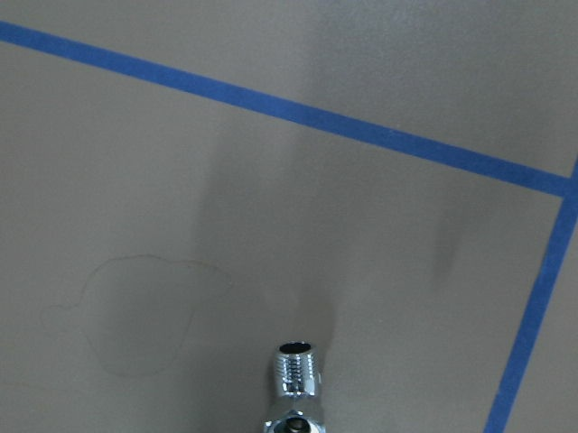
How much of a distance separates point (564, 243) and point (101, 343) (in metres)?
0.24

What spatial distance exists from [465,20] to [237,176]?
136 millimetres

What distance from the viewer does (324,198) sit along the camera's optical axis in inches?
8.41

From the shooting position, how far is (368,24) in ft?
0.68

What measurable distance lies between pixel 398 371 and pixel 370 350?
0.059 ft

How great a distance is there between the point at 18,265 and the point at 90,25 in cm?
13.3

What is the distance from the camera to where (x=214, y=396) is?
0.737ft

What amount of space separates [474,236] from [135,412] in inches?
7.99

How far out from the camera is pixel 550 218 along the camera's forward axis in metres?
0.21

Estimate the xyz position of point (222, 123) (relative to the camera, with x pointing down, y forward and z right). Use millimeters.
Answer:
(-48, 214, -33)

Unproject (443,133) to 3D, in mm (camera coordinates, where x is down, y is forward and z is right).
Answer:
(-41, 207, 77)

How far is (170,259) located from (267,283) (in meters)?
0.05

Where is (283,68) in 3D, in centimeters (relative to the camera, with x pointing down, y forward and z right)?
(-7.4, 21.0, -0.2)

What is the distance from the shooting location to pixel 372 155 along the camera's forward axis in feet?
0.69

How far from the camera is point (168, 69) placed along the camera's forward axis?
213 mm

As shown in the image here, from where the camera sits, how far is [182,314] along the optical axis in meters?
0.22

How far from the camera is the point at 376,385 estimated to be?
0.22 metres

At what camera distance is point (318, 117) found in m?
0.21
